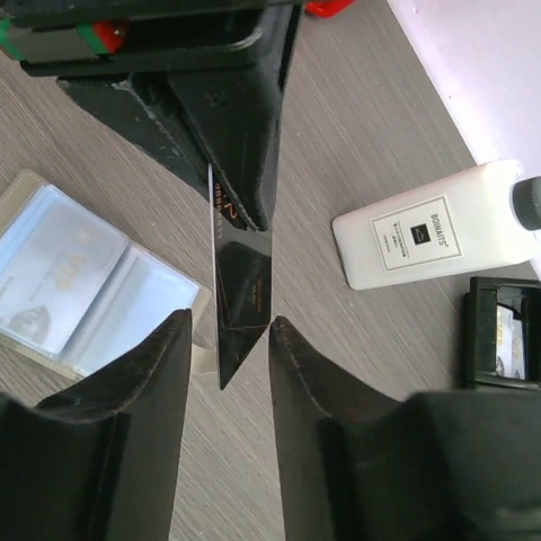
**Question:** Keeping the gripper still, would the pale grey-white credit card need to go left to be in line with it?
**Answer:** Nope.

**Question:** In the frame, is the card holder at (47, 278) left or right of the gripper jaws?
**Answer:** left

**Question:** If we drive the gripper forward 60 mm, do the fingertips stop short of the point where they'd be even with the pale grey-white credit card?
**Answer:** Yep.

